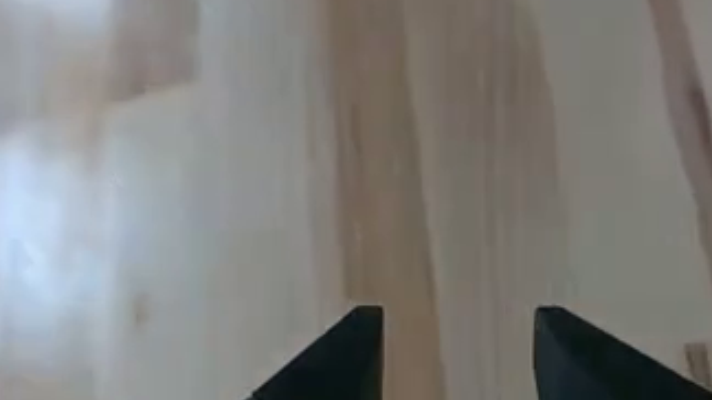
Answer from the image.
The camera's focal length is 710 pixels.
1. Are the camera and the surface at (317, 223) separated by more than 60 cm? Return a boolean.
false
2. Work out how far the surface at (361, 185) is from the surface at (557, 223). Round it.
7 cm
3. In this picture, how far from the camera is the surface at (491, 80)? Round it.
23 cm
4. What's the camera depth reading for the surface at (557, 223)? Round it.
21 cm
